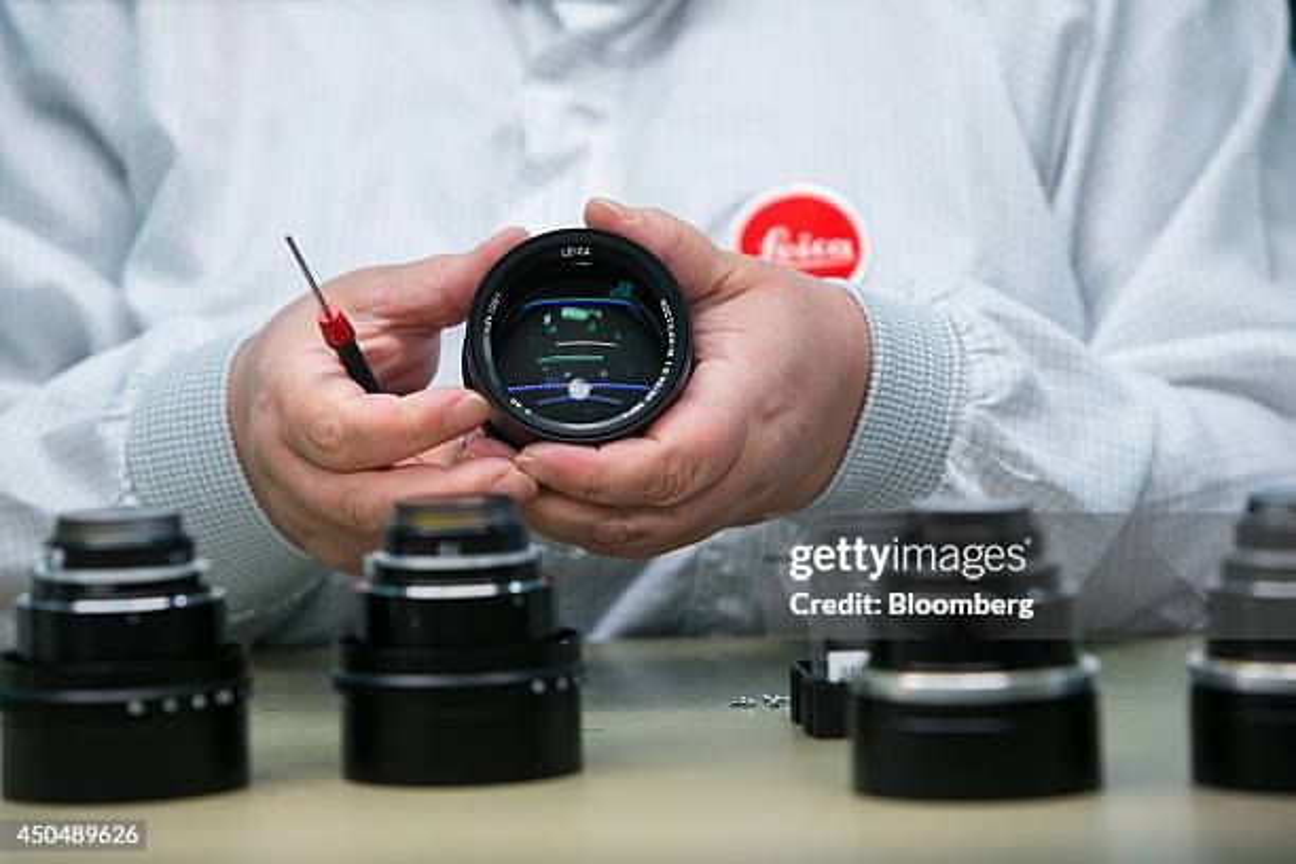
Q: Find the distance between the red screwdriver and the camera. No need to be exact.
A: 45 inches
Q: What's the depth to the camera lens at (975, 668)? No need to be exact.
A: 35 inches
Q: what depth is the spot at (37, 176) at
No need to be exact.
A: 60 inches
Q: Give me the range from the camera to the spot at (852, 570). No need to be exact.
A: 38 inches
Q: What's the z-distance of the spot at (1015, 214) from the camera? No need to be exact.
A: 57 inches
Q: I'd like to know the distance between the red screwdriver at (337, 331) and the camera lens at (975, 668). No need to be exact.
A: 13 inches
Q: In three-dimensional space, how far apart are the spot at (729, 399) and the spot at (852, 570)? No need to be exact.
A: 8 inches
